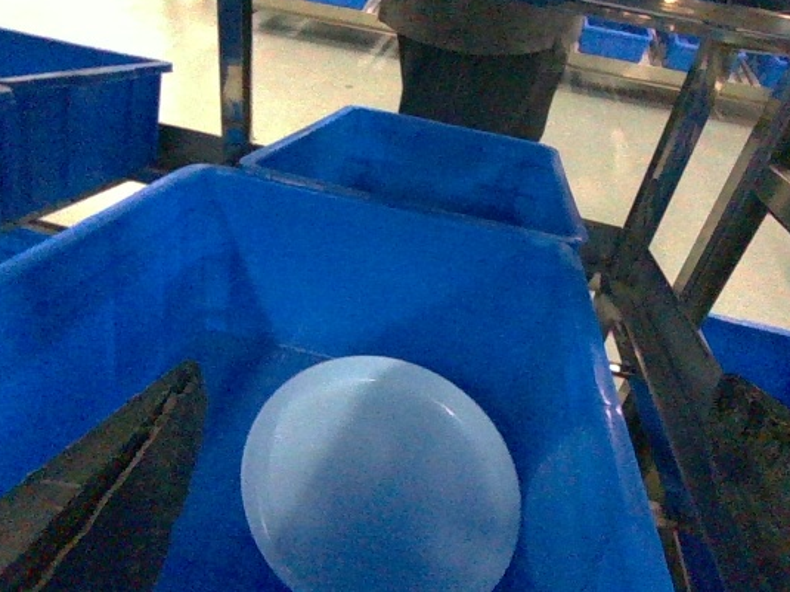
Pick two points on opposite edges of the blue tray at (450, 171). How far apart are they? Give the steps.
Actual span ≈ 33.2 cm
Opposite edges: (288, 136), (571, 197)
Span in the image = sqrt((571 - 288)^2 + (197 - 136)^2) = 289 px
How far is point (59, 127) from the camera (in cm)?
76.6
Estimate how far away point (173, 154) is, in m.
1.021
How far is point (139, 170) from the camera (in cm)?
97.9
